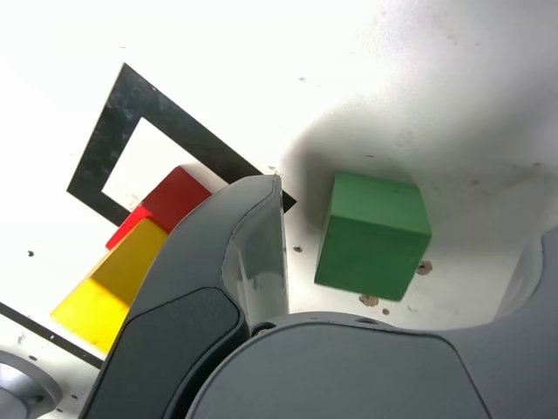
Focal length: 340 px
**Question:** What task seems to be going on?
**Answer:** Picking up a block

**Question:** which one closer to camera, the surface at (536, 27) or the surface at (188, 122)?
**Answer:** Comparing the surface at (536, 27) with the surface at (188, 122), the nearer to the camera is the surface at (536, 27).

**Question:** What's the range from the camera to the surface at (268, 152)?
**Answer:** From the viewpoint of this photo, the surface at (268, 152) is 16.9 cm away.

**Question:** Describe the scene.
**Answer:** A grey robot gripper is held over a worn white surface with black lines marked on it. A green block sits between its fingers, while a red block and a yellow block lie close together on the left, partly hidden by the gripper. There are small dark marks and chips on the surface.

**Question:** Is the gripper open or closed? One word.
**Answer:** Open

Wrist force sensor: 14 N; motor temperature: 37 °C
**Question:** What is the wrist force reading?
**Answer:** The wrist force sensor reads 14 N.

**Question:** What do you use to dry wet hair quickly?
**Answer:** A hair dryer

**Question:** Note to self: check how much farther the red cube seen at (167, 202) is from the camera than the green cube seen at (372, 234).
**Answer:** Relative to the green cube seen at (372, 234), the red cube seen at (167, 202) is further back by 2.7 cm.

